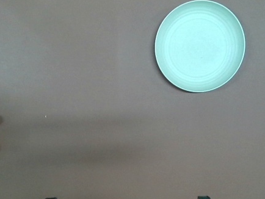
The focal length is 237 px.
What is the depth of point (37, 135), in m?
0.661
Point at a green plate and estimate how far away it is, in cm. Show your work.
Location: (200, 45)
Endpoints: (200, 0), (200, 92)
Apparent size = 92 − 0 = 92 px
Actual size ≈ 22.8 cm
Depth = focal length × actual size / apparent size = 237 × 22.8 / 92 = 58.7 cm
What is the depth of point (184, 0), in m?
0.592
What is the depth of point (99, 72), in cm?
62.8
